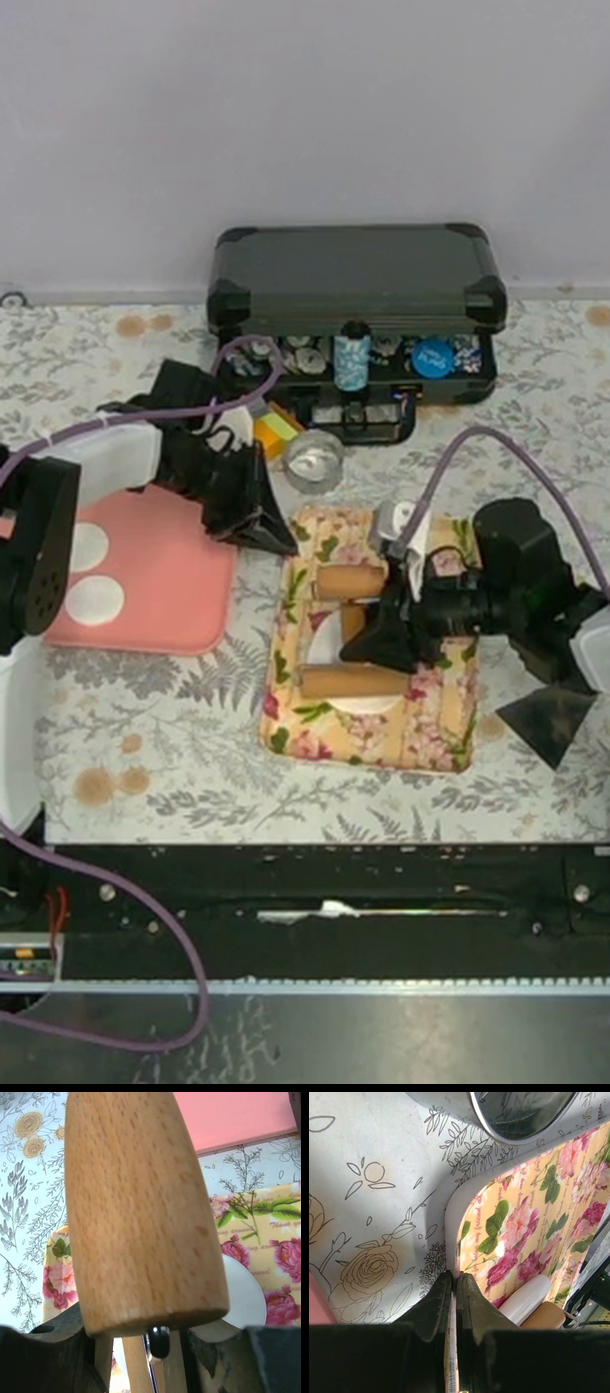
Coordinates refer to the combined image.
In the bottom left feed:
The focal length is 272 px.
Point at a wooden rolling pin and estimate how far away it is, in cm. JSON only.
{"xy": [140, 1211], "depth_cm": 7.1}
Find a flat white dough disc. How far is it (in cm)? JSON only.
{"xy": [242, 1302], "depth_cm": 19.7}
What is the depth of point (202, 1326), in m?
0.077
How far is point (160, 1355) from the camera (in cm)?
6.9
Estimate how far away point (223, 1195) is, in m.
0.241
